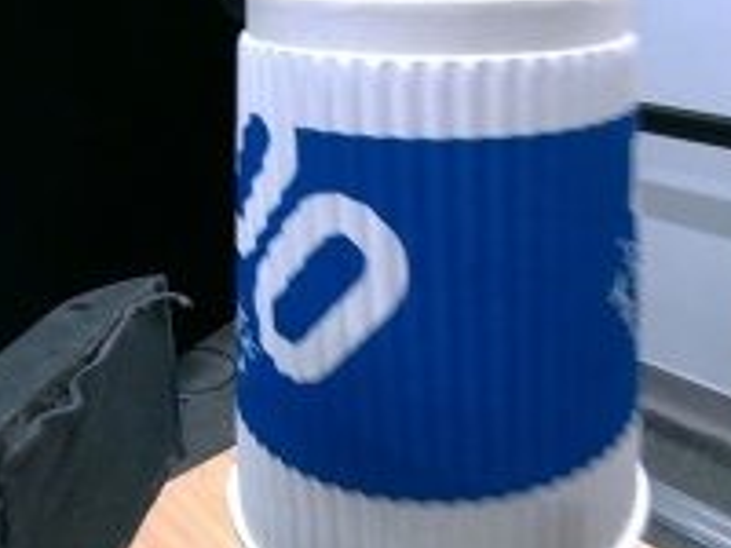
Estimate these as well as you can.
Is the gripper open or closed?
Can't tell from this view
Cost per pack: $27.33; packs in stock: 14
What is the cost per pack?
The cost per pack is $27.33.
What's the z-distance of the point at [473, 432] from the camera, in m? Leave out the unit.
0.111
Distance of the point at [389, 82] from the lens, in m? Leave out the unit.
0.101
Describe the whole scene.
A white ribbed paper cup with a wide blue band and white lettering stands upside down on a light wooden surface, filling much of the view. To the left is a worn grey object with a frayed edge against a very dark background. On the right there are pale surfaces with a dark bar across them.
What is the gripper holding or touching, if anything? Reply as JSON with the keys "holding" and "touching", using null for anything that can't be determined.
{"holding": null, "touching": null}
Let me know the depth of the spot @ [440, 301]. I need it in m. Leave out the unit.
0.107
